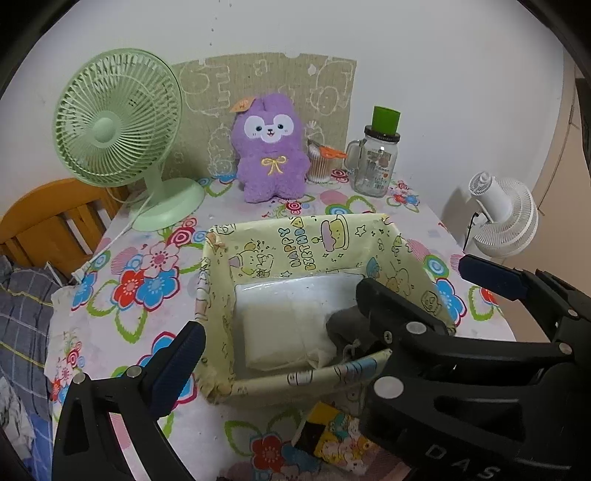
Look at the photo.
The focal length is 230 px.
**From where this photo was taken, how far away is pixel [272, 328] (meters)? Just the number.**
0.215

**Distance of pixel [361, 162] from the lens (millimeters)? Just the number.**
408

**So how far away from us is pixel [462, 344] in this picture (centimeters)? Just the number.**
5.1

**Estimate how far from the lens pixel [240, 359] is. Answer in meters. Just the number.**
0.202

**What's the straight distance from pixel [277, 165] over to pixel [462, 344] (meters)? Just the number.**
0.383

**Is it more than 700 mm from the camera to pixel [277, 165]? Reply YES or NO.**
NO

